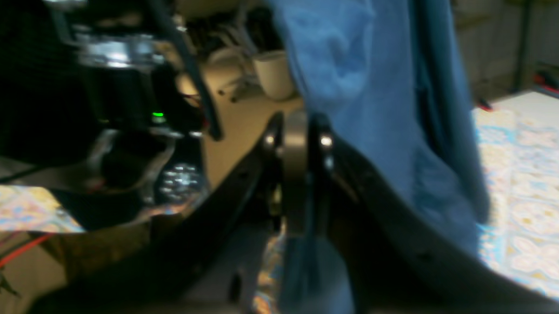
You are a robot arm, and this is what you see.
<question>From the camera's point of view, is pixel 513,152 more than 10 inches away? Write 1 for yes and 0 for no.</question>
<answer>1</answer>
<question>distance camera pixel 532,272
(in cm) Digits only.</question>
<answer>38.8</answer>
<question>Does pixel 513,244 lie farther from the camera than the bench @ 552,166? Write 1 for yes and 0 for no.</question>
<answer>0</answer>
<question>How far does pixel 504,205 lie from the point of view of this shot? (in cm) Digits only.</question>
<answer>48.3</answer>
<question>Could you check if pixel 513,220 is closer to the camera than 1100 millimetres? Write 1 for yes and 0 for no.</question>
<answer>1</answer>
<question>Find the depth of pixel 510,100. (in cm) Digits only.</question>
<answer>72.2</answer>
